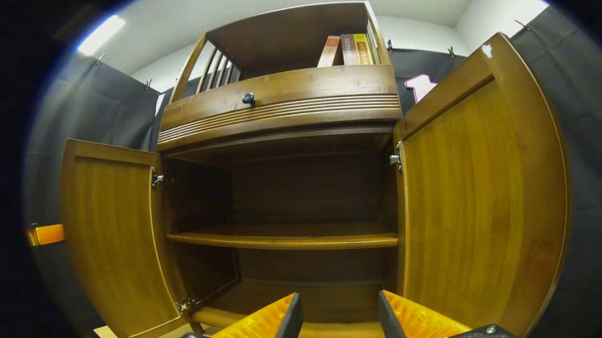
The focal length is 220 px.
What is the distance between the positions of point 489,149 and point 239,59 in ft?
3.149

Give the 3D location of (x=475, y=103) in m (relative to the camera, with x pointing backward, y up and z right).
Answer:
(-0.119, 0.065, 0.132)

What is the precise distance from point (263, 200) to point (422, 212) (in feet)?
1.916

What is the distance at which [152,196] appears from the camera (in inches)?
16.31

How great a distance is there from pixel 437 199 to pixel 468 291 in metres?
0.121

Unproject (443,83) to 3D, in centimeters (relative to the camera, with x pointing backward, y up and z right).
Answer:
(-16.1, 10.2, 13.3)

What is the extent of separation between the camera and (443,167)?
18.4 centimetres

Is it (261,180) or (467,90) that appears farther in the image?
(261,180)

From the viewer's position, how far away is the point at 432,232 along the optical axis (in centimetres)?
20.4

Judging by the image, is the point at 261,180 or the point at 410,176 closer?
the point at 410,176

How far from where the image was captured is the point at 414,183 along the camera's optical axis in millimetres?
269

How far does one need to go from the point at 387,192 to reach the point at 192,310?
0.648 m

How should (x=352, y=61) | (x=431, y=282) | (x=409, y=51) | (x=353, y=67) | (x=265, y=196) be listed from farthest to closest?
(x=409, y=51) > (x=265, y=196) > (x=352, y=61) > (x=353, y=67) > (x=431, y=282)

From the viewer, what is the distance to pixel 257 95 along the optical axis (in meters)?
0.404

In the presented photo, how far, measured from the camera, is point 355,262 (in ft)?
2.139

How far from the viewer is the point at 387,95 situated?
34.2cm

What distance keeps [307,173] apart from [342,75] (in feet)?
1.365

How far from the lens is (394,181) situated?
0.374 metres

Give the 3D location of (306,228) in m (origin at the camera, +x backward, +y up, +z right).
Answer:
(-0.518, -0.170, 0.010)

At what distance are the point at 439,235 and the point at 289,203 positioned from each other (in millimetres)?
565

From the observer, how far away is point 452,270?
5.78 inches

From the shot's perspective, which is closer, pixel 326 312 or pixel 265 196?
pixel 326 312

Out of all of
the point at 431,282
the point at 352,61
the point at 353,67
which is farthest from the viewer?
the point at 352,61
